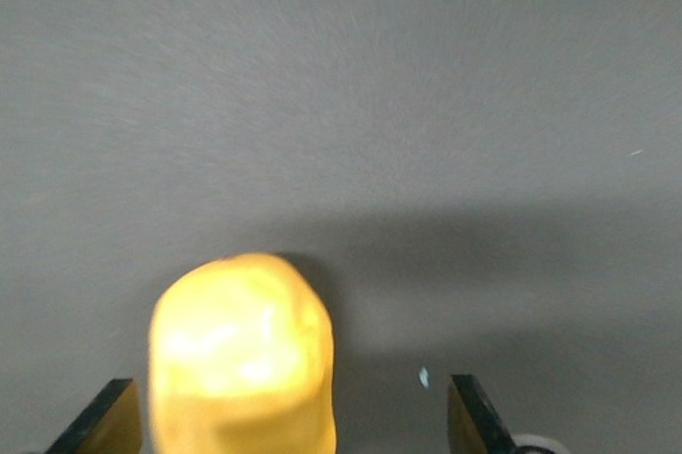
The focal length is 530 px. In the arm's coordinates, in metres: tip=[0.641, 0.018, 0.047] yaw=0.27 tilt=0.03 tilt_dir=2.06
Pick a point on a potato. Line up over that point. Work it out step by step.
Potato: at (243, 385)
Where the gripper would land: (295, 411)
Gap right in the picture ≈ -0.015 m
Gap up in the picture ≈ 0.011 m
Picture right, in the arm's axes = (cos(yaw), sin(yaw)) = (cos(0.27), sin(0.27)) = (0.964, 0.267)
Picture up, in the arm's axes = (-sin(yaw), cos(yaw)) = (-0.267, 0.964)
Move = gap right * picture right + gap up * picture up = -0.015 * (0.964, 0.267) + 0.011 * (-0.267, 0.964) = (-0.017, 0.007) m
Goal = tip + move = (0.641, 0.018) + (-0.017, 0.007) = (0.624, 0.025) m
Length of the move = sqrt((-0.017)^2 + 0.007^2) = 0.018 m
Already lined up (within 0.02 m)? 0.018 < 0.02, so yes
